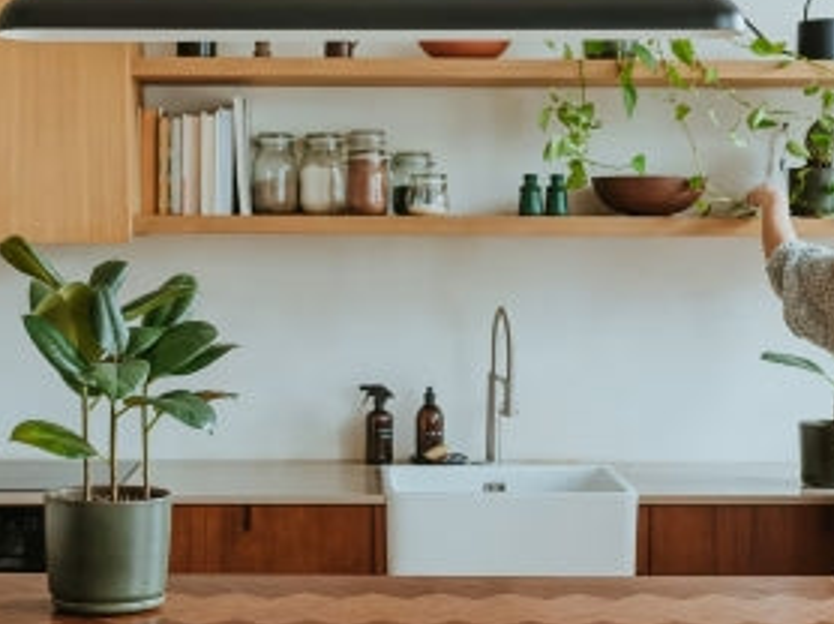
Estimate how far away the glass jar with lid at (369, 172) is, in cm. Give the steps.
Edge pixels: (367, 129), (367, 215)
True size ~ 21.7 cm
Size in pixels = 215 - 129 = 86 px
Focal length ~ 1710 px
Depth = focal length * true size / size in pixels = 1710 * 21.7 / 86 = 431.5 cm
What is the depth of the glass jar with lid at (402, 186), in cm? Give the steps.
Edge pixels: (406, 150), (406, 214)
True size ~ 16.8 cm
Size in pixels = 214 - 150 = 64 px
Depth = focal length * true size / size in pixels = 1710 * 16.8 / 64 = 448.9 cm
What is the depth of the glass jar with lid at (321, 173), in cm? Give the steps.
Edge pixels: (322, 132), (321, 214)
True size ~ 20.9 cm
Size in pixels = sqrt((322 - 321)**2 + (214 - 132)**2) = 82 px
Depth = focal length * true size / size in pixels = 1710 * 20.9 / 82 = 435.8 cm
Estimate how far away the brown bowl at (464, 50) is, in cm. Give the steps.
Edge pixels: (420, 48), (508, 48)
True size ~ 22.1 cm
Size in pixels = 508 - 420 = 88 px
Depth = focal length * true size / size in pixels = 1710 * 22.1 / 88 = 429.4 cm
